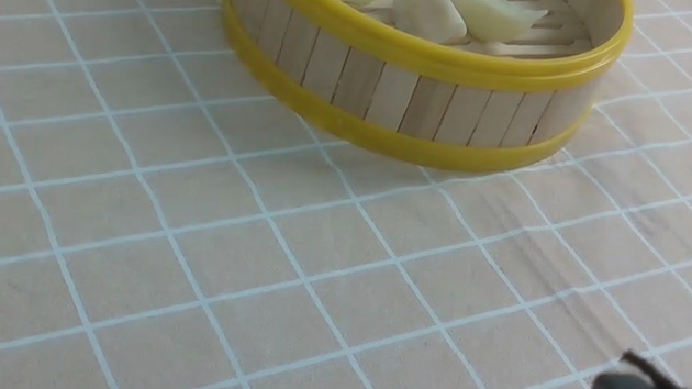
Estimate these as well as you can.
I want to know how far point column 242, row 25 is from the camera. 532 millimetres
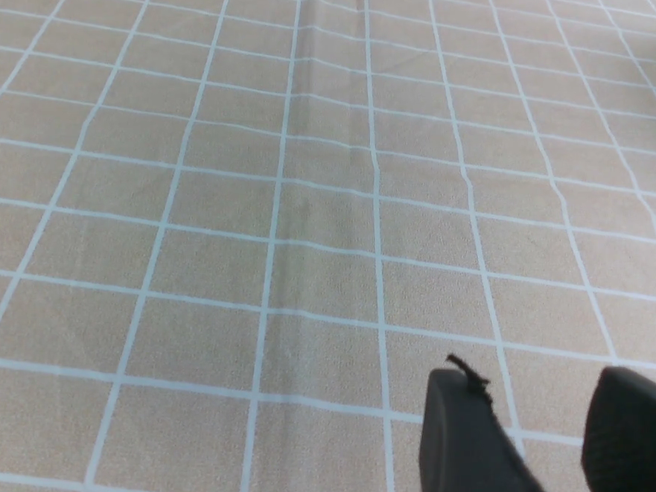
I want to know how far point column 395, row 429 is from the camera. 239 millimetres
